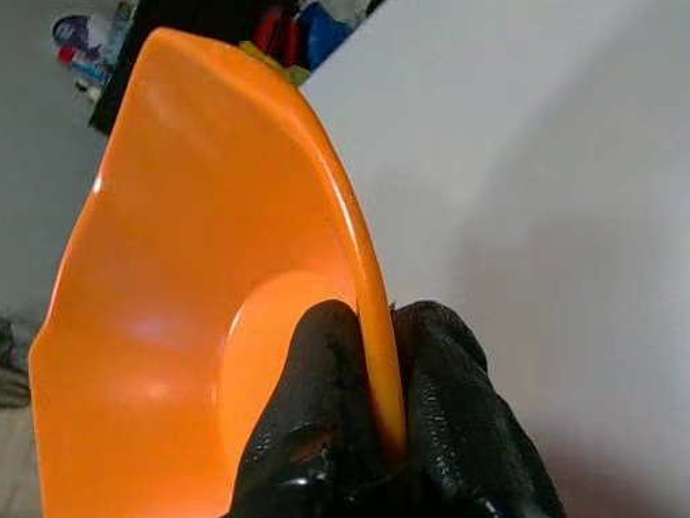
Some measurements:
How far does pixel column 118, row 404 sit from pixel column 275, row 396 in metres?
0.158
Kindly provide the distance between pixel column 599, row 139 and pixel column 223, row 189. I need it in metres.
0.133
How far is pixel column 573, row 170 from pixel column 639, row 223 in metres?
0.038
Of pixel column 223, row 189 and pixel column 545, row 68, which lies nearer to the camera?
pixel column 223, row 189
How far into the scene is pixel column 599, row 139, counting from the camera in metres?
0.198
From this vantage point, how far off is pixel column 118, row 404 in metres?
0.206
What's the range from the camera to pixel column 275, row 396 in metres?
0.073
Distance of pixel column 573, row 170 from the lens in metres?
0.202
